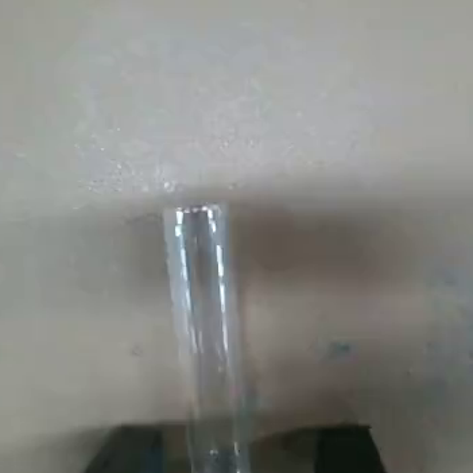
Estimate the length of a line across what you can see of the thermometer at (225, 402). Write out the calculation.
Real size ~ 1.7 cm
Opposite edges: (191, 406), (244, 400)
Size in pixels = sqrt((244 - 191)**2 + (406 - 400)**2) = 53 px
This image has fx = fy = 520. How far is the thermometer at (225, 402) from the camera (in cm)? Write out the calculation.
Depth = focal length * real size / size in pixels = 520 * 1.7 / 53 = 16.7 cm
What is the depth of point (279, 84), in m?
0.146
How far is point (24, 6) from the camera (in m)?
0.142
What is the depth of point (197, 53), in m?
0.144
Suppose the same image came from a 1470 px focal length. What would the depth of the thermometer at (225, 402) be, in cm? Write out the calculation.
Depth = focal length * real size / size in pixels = 1470 * 1.7 / 53 = 47.2 cm
